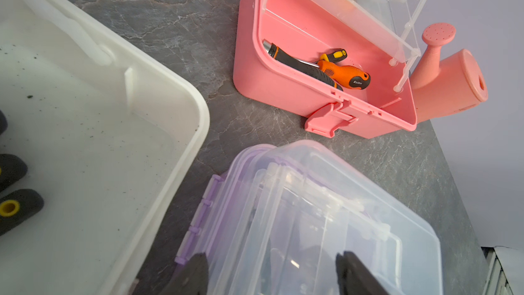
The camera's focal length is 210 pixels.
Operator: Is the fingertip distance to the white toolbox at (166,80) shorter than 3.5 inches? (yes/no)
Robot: no
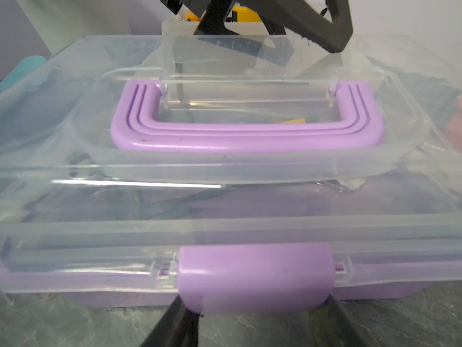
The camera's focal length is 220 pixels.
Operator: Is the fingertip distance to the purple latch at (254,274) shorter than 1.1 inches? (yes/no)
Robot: no
